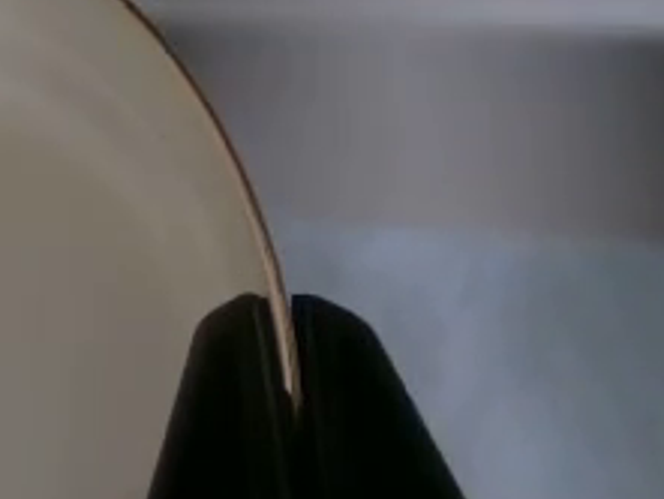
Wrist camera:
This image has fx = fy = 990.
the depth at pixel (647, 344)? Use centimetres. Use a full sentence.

The estimated depth of pixel (647, 344) from the camera is 65.9 cm.

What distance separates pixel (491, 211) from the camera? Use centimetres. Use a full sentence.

The depth of pixel (491, 211) is 55.0 cm.

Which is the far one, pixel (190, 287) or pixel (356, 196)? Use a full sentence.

From the camera's viewpoint, the farther of pixel (190, 287) and pixel (356, 196) is pixel (356, 196).

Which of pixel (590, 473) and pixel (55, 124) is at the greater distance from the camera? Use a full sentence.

Between pixel (590, 473) and pixel (55, 124), the object deeper in the scene is pixel (590, 473).

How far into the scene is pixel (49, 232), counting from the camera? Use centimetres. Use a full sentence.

Along the camera's viewing axis, pixel (49, 232) is 14.9 cm out.

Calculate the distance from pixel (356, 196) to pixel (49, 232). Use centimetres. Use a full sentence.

The 3D distance between pixel (356, 196) and pixel (49, 232) comes to 41.4 cm.

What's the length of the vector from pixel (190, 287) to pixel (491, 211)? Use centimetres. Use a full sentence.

A string stretched from pixel (190, 287) to pixel (491, 211) would measure 42.1 cm.

